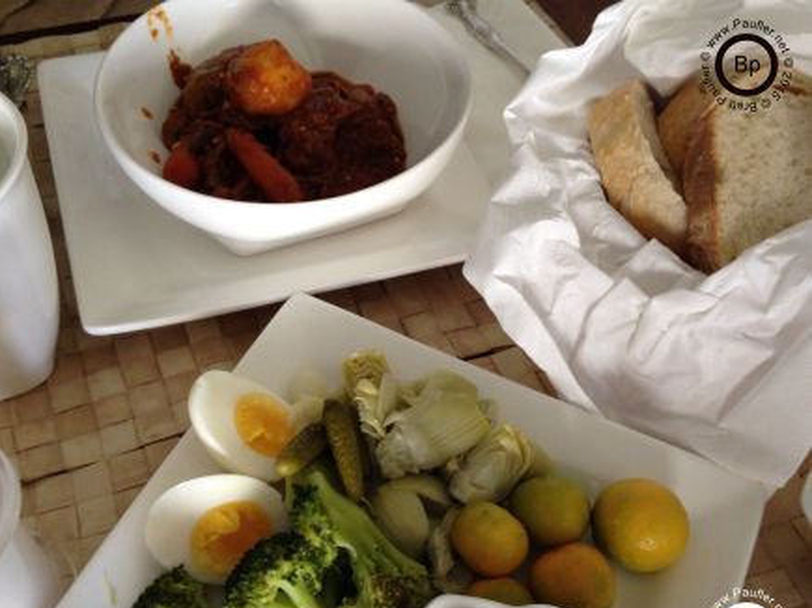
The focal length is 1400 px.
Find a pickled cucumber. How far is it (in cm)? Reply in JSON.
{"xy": [346, 446], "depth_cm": 57.3}
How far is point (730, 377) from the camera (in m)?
0.610
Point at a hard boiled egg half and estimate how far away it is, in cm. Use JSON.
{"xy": [211, 523], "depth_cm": 56.5}
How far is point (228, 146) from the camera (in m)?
0.716
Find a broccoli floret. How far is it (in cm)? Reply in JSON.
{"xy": [368, 562], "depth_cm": 53.7}
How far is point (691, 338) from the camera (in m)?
0.603
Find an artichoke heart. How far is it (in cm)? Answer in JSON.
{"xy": [432, 426], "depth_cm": 57.1}
